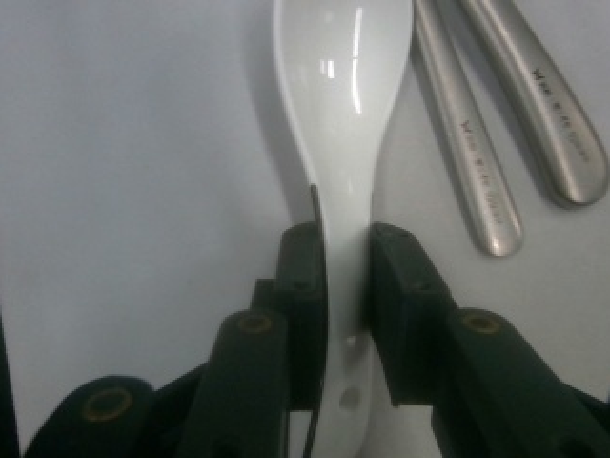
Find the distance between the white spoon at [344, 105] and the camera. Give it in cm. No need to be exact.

10 centimeters, roughly.

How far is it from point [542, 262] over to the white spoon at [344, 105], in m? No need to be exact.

Around 0.07 meters.

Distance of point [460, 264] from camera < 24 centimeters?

Yes

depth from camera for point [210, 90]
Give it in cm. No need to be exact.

The camera is 12 centimeters from point [210, 90].

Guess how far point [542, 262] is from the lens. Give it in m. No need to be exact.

That's 0.11 meters.

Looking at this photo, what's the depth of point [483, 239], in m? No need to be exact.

It's roughly 0.11 meters from the lens.

